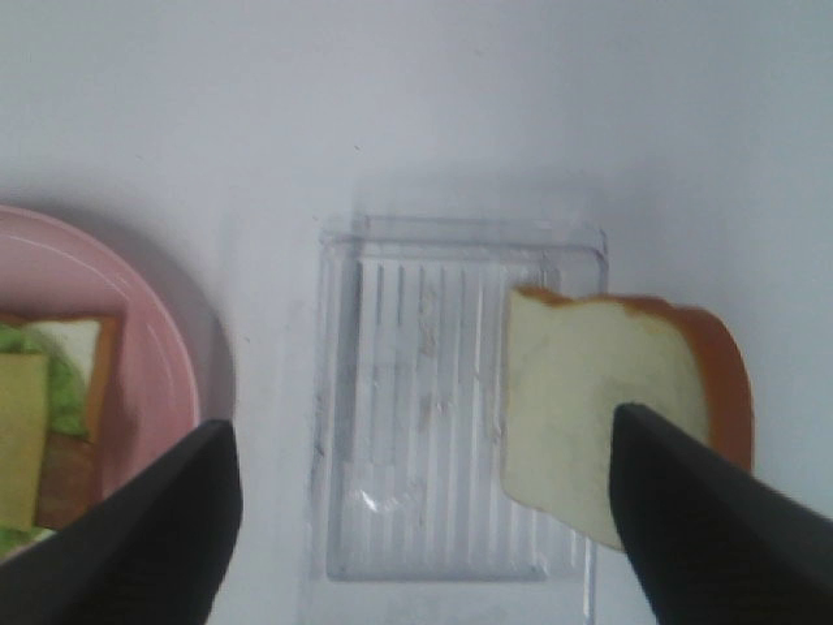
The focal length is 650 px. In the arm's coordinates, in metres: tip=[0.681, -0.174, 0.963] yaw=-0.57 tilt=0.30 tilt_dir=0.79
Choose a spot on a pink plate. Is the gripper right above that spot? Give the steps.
Pink plate: pixel (56, 270)
Going straight down, the gripper lands at: (378, 317)
Offset right in the picture: about -0.163 m
Offset up in the picture: about 0.024 m
Picture right, in the arm's axes = (cos(yaw), sin(yaw)) = (cos(-0.57), sin(-0.57)) = (0.842, -0.540)
Picture up, in the arm's axes = (-sin(yaw), cos(yaw)) = (0.540, 0.842)
Move = offset right * picture right + offset up * picture up = -0.163 * (0.842, -0.540) + 0.024 * (0.540, 0.842) = (-0.124, 0.108) m
New position = tip + move = (0.681, -0.174) + (-0.124, 0.108) = (0.557, -0.066) m
Length of the move = sqrt((-0.124)^2 + 0.108^2) = 0.164 m
Lined up (within 0.02 m)? 0.164 >= 0.02, so no
